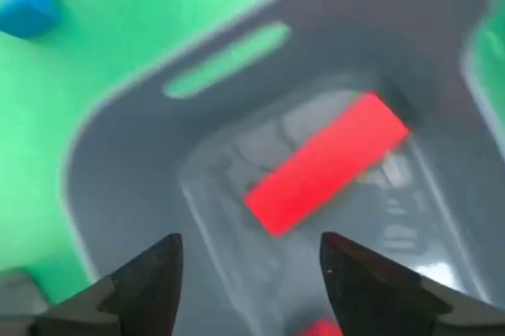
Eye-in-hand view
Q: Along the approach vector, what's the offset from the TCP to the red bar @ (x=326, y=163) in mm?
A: 44 mm
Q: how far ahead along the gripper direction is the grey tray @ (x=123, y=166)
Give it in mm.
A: 39 mm
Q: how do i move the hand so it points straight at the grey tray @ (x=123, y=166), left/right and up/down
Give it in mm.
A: 50 mm left, 15 mm up
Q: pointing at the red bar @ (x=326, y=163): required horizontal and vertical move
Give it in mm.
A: 36 mm right, 14 mm up
